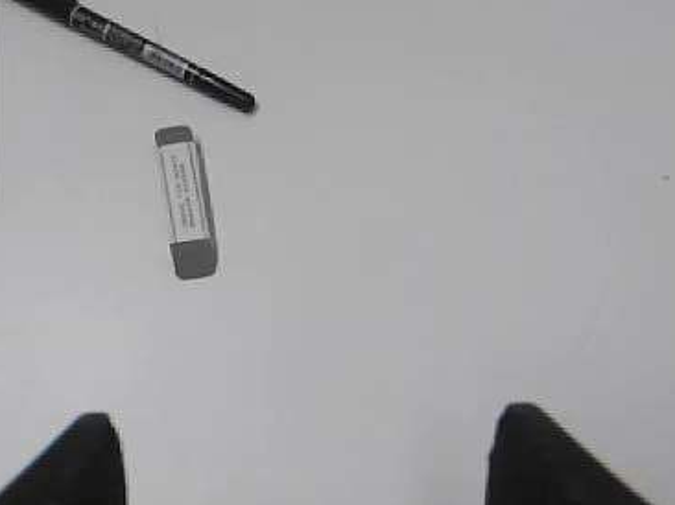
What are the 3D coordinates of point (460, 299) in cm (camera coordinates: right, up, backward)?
(4.8, -1.8, -35.4)

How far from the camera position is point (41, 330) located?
1.135 feet

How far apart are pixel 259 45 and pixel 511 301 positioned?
0.159m

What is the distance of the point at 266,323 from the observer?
34.8cm

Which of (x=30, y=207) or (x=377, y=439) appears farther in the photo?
(x=30, y=207)

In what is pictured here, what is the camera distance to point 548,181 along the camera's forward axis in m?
0.377

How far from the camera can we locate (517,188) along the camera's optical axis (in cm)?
37.5

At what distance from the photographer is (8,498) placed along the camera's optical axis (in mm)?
91

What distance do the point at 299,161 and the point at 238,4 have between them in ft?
0.284

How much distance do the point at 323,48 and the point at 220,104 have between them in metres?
0.053

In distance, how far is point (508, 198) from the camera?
0.373m

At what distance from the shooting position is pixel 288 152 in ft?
1.250

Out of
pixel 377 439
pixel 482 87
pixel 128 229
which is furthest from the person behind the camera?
pixel 482 87

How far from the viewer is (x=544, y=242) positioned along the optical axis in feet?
1.196

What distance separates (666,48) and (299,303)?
200 mm

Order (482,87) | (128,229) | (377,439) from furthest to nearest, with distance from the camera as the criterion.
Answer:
(482,87) > (128,229) > (377,439)

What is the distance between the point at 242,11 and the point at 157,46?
4.4 cm

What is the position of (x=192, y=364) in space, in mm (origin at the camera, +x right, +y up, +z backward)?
(-55, -42, -341)

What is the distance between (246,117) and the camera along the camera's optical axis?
388 millimetres

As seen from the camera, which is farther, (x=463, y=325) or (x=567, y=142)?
(x=567, y=142)

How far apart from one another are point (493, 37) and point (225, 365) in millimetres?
190

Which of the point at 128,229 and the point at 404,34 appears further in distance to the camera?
the point at 404,34

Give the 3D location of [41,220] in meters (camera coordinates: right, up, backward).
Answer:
(-0.120, 0.013, -0.366)
